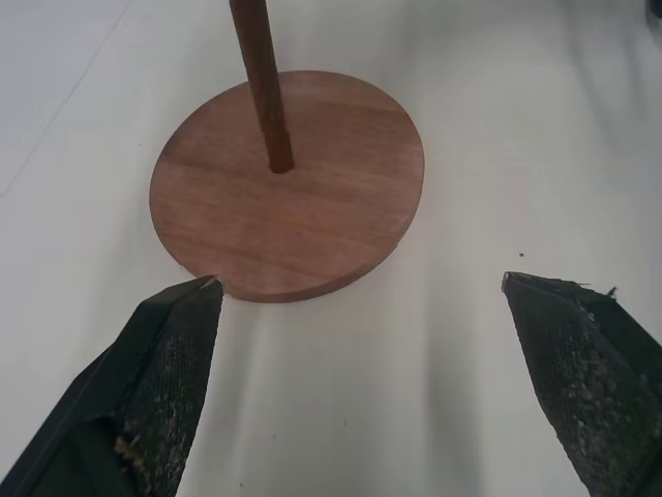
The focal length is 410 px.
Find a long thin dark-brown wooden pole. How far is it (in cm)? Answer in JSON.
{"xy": [263, 97], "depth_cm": 16.8}
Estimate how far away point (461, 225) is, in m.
0.191
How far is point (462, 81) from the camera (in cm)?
23.4
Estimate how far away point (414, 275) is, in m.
0.183
